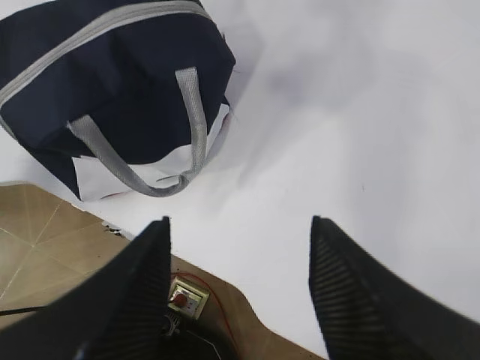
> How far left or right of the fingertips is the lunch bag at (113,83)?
left: 0.102 metres
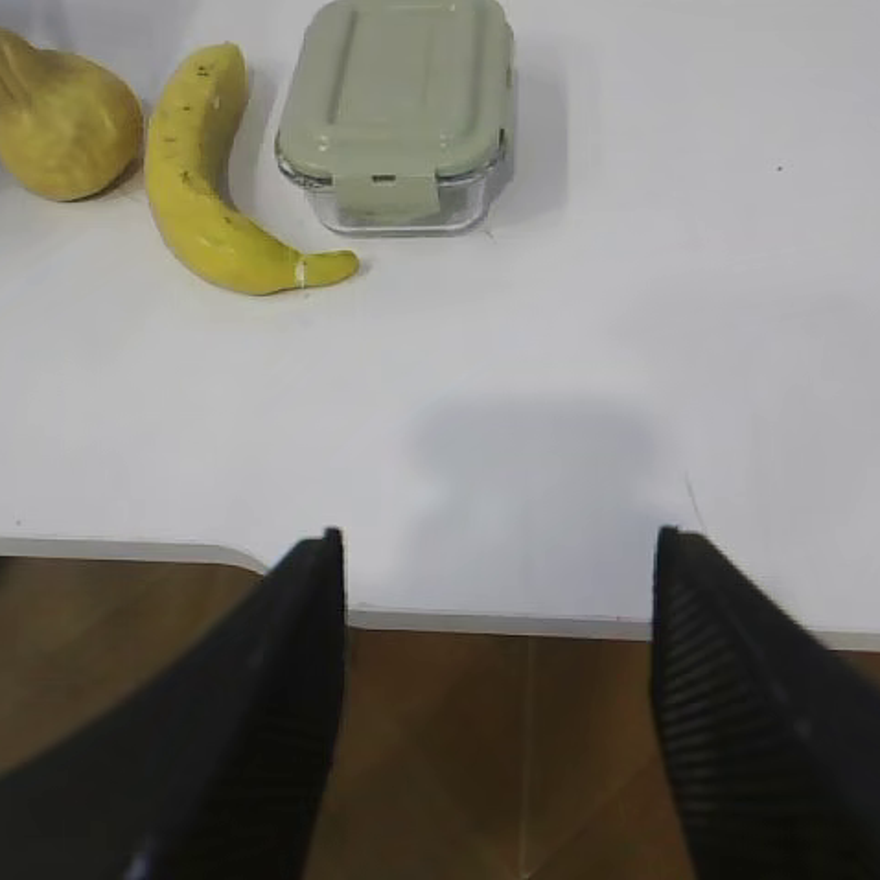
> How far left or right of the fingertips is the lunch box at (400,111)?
left: 0.036 metres
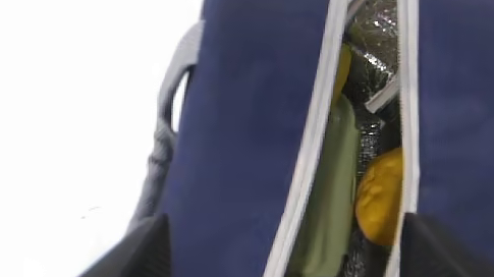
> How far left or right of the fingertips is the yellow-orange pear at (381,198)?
right: 0.068 metres
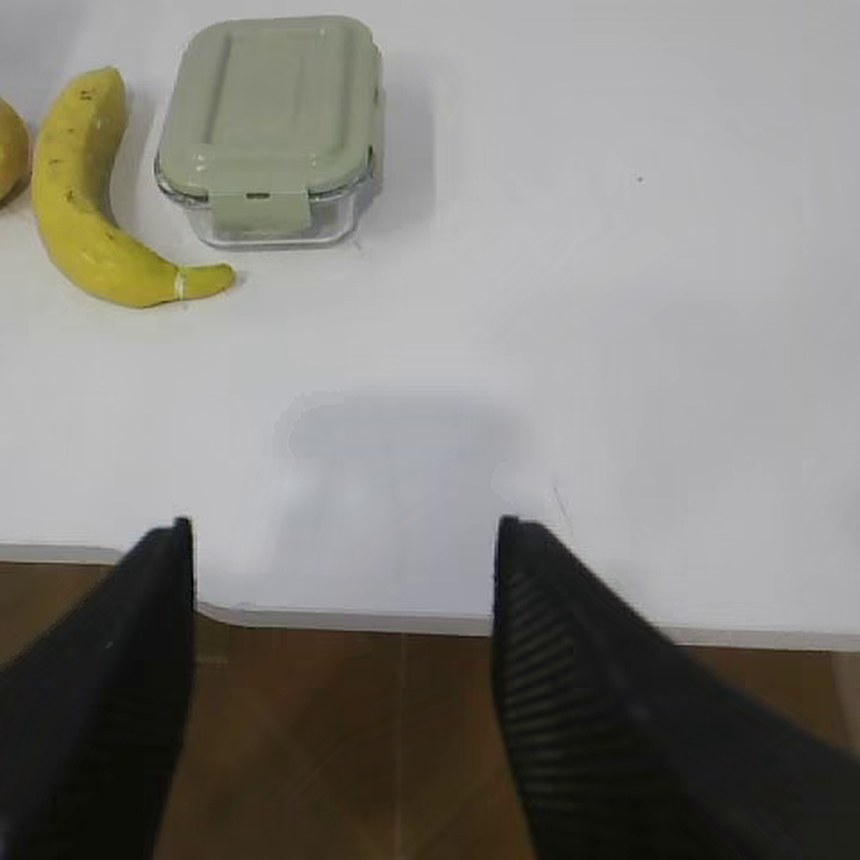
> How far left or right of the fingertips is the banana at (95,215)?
left: 0.112 metres
